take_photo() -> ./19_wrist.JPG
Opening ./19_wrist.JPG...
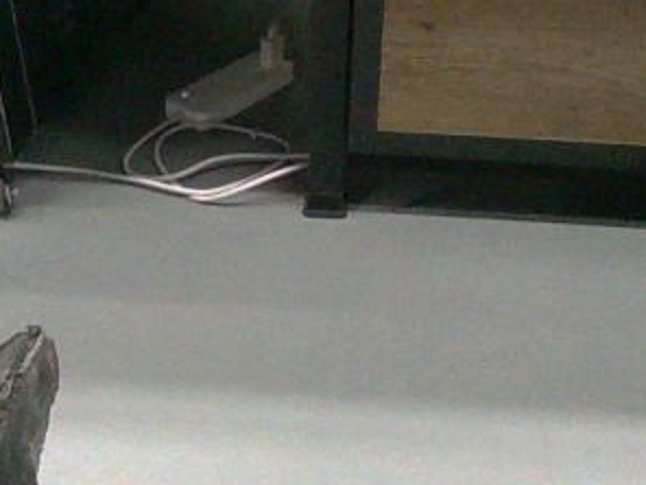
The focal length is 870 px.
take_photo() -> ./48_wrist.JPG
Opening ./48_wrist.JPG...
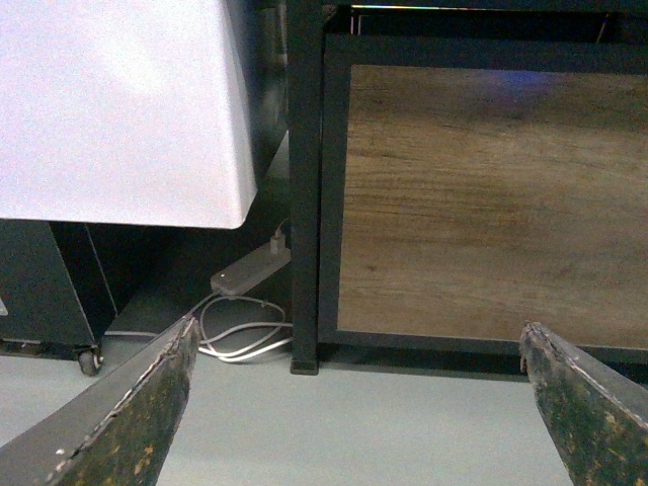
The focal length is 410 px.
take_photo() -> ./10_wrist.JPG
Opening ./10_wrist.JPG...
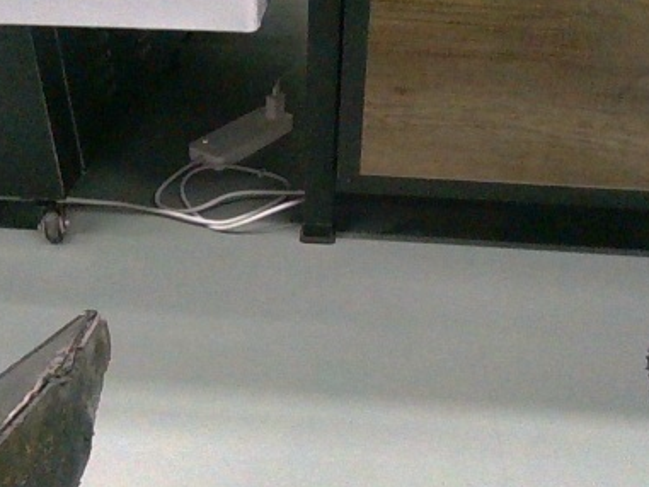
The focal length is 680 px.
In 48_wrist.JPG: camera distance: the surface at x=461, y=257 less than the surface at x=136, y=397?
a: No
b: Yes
a
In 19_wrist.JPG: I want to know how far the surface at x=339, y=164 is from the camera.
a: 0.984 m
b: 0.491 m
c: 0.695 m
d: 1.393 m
a
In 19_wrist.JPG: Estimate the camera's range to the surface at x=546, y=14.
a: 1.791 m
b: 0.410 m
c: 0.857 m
c
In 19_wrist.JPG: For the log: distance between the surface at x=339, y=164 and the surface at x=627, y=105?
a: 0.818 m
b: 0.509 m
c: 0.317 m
c
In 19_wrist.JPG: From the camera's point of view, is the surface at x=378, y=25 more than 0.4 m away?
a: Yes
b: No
a
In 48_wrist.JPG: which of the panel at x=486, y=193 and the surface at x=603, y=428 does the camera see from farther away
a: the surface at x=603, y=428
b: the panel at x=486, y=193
b
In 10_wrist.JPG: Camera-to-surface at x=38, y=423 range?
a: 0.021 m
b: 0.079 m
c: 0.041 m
b
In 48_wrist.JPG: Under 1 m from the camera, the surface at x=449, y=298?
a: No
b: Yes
b
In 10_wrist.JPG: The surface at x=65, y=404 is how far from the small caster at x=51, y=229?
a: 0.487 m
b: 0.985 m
b
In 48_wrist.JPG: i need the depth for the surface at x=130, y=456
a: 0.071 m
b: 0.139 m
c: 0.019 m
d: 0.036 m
a
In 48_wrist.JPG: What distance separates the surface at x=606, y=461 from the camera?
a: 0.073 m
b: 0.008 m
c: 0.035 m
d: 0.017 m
a
